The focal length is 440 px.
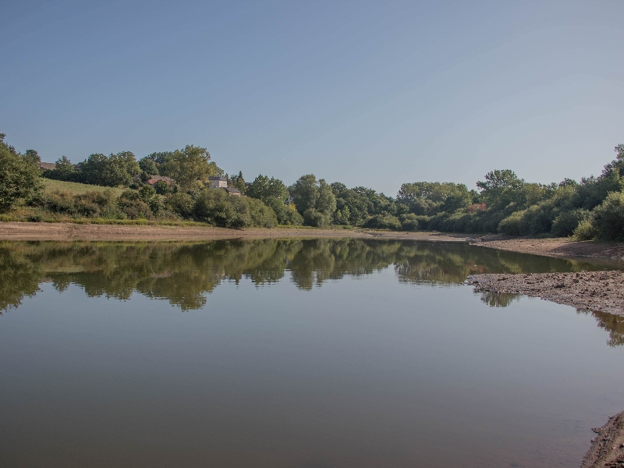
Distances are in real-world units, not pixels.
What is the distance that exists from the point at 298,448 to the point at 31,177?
48.1 meters

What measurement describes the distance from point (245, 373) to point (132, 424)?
237cm

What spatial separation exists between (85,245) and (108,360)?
30.6m

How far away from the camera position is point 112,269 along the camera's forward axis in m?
20.9

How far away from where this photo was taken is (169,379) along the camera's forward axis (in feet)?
24.6

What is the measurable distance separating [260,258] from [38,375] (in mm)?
23730

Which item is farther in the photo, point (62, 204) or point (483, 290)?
point (62, 204)

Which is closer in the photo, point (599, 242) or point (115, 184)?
point (599, 242)

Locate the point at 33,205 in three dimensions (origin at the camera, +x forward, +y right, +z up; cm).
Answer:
(4540, -2920, 297)

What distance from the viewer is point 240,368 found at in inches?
320

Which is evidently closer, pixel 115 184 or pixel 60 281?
pixel 60 281

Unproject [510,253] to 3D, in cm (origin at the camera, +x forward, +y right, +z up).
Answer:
(4369, 1974, -191)

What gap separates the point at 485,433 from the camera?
241 inches

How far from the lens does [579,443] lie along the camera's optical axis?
594cm

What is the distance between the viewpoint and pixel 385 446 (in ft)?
18.5

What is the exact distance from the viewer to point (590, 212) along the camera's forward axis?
47962mm

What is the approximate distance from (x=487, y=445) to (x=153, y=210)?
58480mm

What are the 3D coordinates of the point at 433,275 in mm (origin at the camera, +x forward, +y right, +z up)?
(24325, 6727, -2320)

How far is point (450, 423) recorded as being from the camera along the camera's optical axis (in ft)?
21.0

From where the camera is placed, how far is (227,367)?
26.7 ft

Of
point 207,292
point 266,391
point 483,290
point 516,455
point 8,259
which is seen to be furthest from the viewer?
point 8,259

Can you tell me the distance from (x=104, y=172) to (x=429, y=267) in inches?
2652

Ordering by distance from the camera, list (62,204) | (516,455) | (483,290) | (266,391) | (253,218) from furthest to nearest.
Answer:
(253,218)
(62,204)
(483,290)
(266,391)
(516,455)
